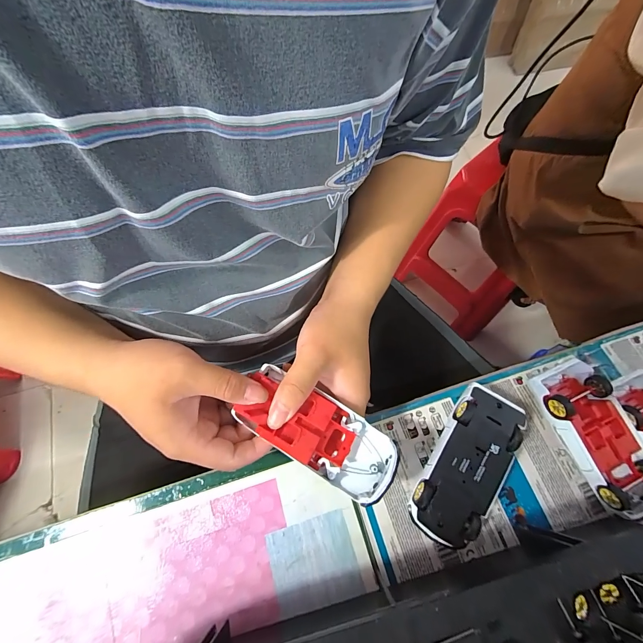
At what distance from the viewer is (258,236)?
0.250m

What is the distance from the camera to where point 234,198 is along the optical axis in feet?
0.693

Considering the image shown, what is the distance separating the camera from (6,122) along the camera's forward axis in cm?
13.2

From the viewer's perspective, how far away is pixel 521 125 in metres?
0.622

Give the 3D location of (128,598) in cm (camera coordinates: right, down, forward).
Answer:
(-15.6, 22.3, 24.9)

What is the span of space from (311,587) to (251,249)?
27.8 centimetres

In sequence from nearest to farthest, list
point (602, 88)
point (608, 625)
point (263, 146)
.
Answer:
point (263, 146) < point (608, 625) < point (602, 88)

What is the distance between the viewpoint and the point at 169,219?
194 millimetres

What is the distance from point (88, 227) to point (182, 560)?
268 mm

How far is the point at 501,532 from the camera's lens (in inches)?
10.47

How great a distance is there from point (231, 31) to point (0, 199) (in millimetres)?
136

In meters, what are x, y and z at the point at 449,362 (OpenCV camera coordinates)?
(0.185, 0.059, 0.448)

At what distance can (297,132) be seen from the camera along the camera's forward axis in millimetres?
181

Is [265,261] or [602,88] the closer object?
[265,261]

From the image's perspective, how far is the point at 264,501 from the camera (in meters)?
0.276

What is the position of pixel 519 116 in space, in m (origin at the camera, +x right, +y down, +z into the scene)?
(0.399, -0.414, 0.625)

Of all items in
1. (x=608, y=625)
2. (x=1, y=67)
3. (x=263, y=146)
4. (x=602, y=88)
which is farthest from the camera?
(x=602, y=88)

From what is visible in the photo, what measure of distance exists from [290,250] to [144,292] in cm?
12.2

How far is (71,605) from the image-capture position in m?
0.246

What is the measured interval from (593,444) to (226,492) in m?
0.318

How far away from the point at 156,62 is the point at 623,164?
20.31 inches

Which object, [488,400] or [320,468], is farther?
[488,400]

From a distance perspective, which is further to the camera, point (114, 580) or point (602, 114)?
point (602, 114)
